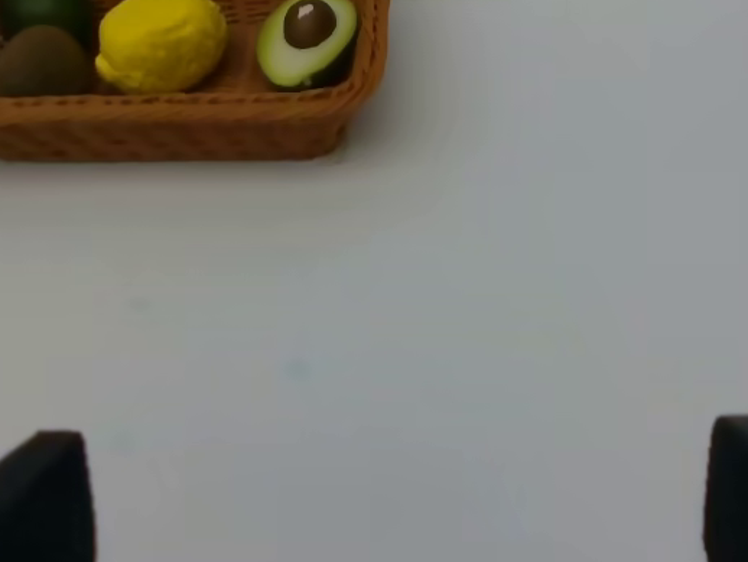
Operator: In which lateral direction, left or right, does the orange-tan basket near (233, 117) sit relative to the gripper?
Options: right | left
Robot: left
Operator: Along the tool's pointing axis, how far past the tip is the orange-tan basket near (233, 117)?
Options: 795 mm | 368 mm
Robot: 368 mm
